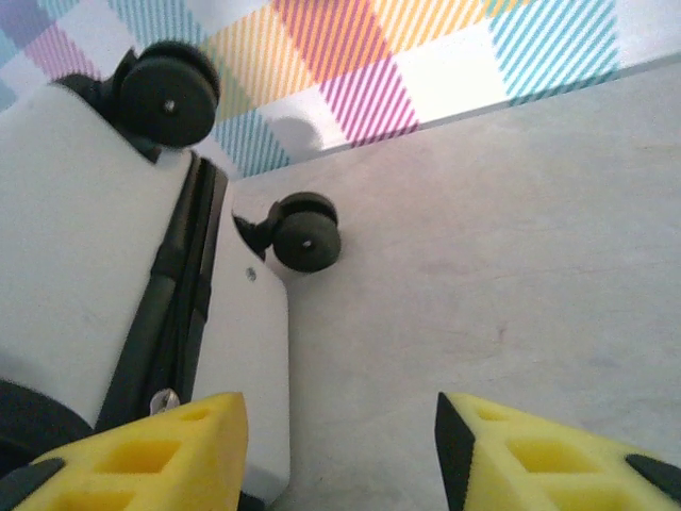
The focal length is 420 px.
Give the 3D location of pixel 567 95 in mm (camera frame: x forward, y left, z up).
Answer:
(354, -198, 138)

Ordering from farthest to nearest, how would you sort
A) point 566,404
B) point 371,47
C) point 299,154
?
point 299,154, point 371,47, point 566,404

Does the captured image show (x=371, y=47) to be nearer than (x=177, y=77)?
No

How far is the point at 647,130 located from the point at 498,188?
0.10 metres

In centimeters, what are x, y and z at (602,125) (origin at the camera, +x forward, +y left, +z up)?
(31.4, -20.3, 10.0)

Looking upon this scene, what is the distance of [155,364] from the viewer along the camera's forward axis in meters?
0.18

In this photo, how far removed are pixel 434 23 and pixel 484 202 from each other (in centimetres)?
16.7

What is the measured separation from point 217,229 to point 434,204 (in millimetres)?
180

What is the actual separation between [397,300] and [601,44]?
0.27 meters

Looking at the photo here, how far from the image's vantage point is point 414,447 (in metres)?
0.23

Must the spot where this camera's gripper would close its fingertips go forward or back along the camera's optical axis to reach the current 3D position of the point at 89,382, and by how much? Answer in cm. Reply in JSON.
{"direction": "forward", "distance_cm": 6.1}

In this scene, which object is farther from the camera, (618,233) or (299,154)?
(299,154)

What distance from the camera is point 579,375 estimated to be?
21.4cm

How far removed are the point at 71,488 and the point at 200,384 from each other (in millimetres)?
148

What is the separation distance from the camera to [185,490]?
6.0 cm

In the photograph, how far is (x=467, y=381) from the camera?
241 mm

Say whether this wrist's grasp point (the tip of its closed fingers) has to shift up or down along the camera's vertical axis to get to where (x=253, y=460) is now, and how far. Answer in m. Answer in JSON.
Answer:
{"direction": "down", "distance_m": 0.073}

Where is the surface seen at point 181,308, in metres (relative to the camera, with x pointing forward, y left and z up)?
(0.203, 0.075, -0.025)

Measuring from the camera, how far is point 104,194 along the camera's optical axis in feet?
0.68

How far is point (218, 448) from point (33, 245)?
135 mm

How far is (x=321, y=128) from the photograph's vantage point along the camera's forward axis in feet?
1.58

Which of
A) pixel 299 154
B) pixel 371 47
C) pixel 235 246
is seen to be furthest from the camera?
pixel 299 154

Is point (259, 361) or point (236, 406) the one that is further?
point (259, 361)

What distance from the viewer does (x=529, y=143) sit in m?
0.34

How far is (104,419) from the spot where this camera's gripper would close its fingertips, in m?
0.11

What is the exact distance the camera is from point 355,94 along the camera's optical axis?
0.43m

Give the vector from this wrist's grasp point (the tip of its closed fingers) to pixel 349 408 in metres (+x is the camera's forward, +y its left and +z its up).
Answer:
(0.174, -0.007, -0.062)
